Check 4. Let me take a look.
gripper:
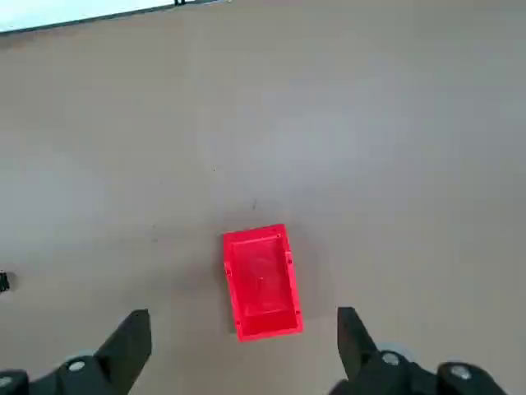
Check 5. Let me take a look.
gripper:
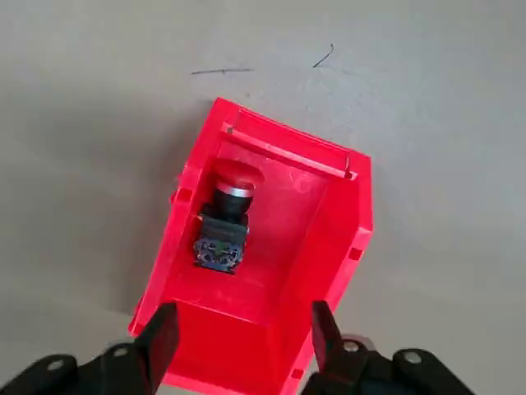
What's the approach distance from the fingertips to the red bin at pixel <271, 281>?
0.100m
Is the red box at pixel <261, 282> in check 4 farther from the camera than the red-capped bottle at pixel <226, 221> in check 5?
yep
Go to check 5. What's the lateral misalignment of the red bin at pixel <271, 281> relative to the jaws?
0.014m right
